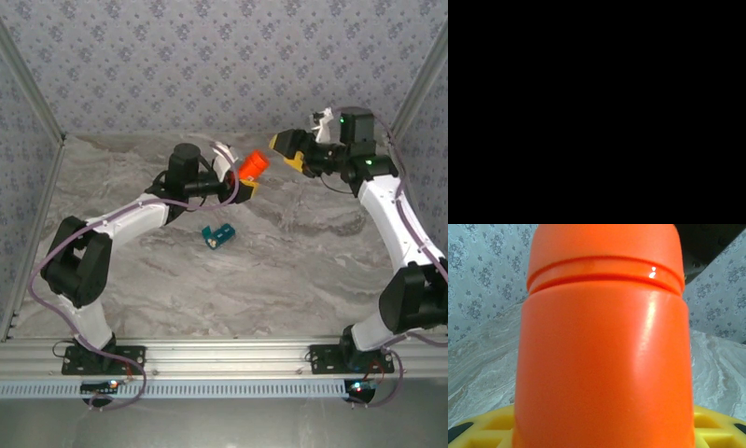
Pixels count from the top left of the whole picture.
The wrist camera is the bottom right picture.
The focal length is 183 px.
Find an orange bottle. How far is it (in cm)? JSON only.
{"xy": [601, 364], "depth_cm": 4.6}
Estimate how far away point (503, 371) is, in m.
0.368
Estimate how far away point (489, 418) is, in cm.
6.5
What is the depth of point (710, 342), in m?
0.519
